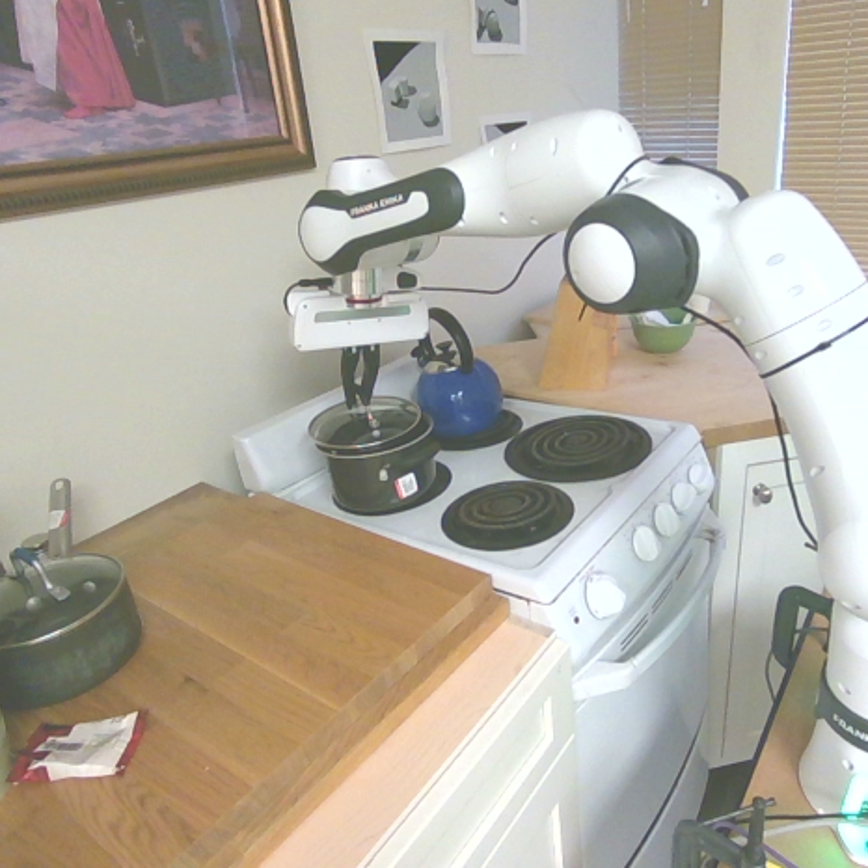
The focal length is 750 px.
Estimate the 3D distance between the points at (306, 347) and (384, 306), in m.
0.12
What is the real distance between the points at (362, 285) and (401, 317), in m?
0.09
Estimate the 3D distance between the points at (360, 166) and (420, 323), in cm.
23.7
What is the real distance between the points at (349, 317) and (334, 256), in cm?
18.6
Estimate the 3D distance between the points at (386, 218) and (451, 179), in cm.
9.4
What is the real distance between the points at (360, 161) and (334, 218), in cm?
14.6
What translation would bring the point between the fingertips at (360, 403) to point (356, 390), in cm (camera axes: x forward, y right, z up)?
-2.3, -0.1, 1.8
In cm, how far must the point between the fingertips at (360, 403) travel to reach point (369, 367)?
6.0
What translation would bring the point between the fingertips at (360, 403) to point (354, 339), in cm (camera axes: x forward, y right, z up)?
-6.0, 0.3, 8.8
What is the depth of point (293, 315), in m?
1.00
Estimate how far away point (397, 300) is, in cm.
105.4
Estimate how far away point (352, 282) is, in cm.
99.8
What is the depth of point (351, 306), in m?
1.02
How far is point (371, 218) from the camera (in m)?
0.81
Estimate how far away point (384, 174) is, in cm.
94.9
